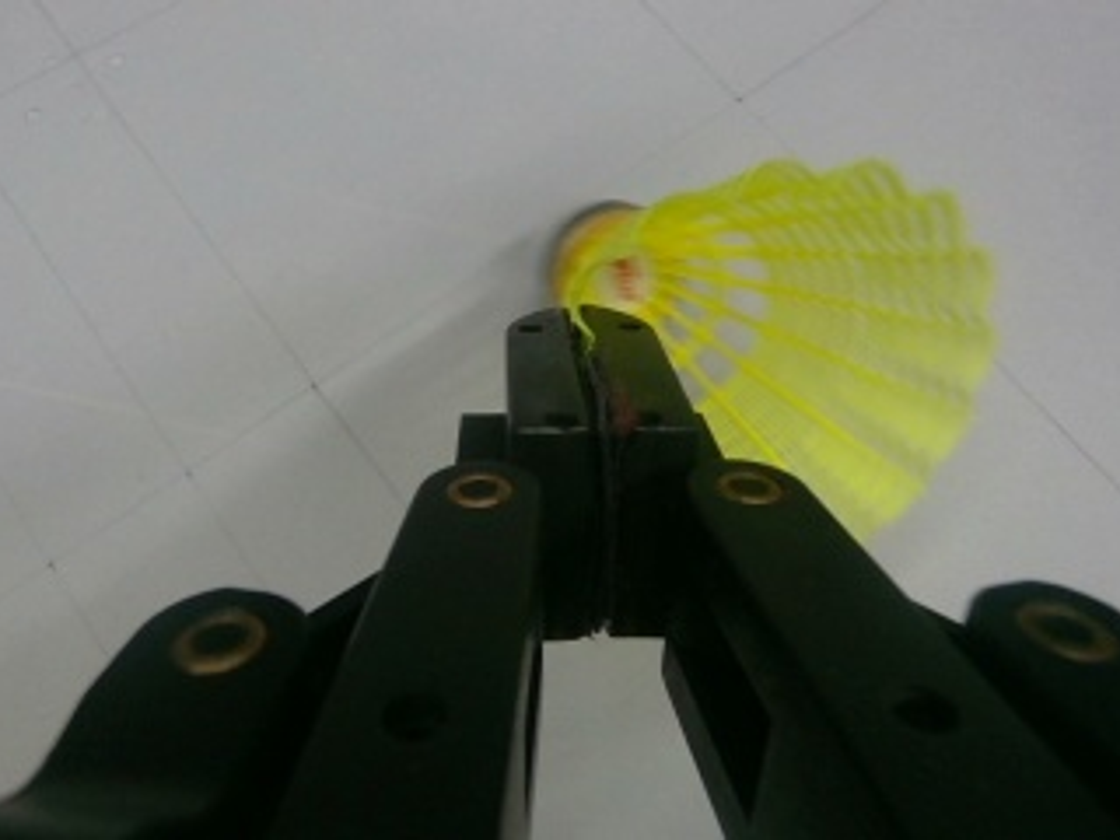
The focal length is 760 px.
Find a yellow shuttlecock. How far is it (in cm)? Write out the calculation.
Position in the image: (803, 274)
Edge pixels: (694, 193), (959, 436)
Size in the image = sqrt((959 - 694)^2 + (436 - 193)^2) = 360 px
Real size: about 7.7 cm
Depth = focal length * real size / size in the image = 760 * 7.7 / 360 = 16.3 cm
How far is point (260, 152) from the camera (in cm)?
17.3
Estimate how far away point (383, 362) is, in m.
0.160
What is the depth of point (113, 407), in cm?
15.5
